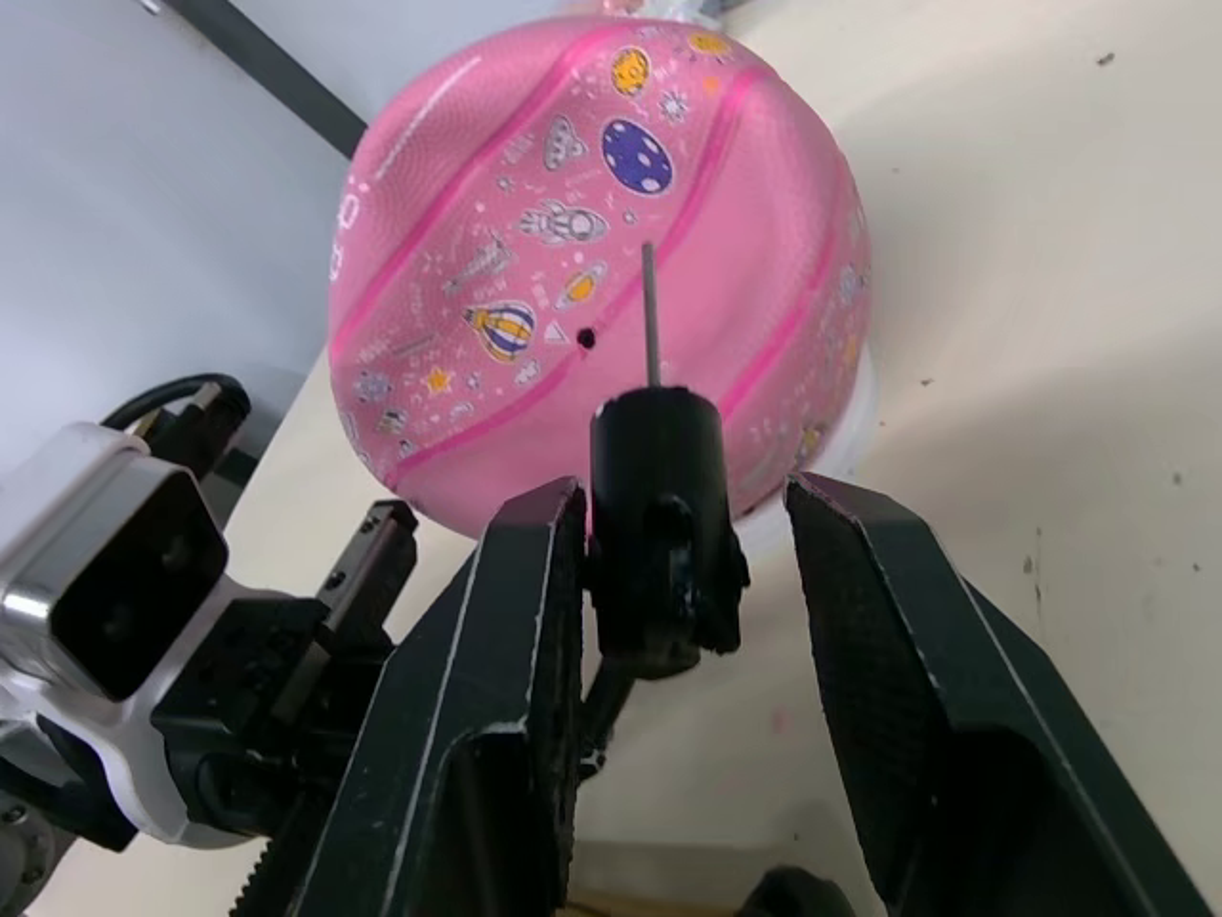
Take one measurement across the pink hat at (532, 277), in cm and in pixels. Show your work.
Actual span: about 15.8 cm
Edges: (331, 277), (867, 277)
Span in the image = 867 - 331 = 536 px
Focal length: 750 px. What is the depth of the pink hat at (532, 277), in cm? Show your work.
Distance from the camera = focal length * actual span / span in the image = 750 * 15.8 / 536 = 22.1 cm
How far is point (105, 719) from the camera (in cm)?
15.4
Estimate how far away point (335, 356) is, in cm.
23.5
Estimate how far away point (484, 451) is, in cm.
22.7
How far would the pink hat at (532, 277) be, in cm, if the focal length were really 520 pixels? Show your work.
Distance from the camera = focal length * actual span / span in the image = 520 * 15.8 / 536 = 15.3 cm
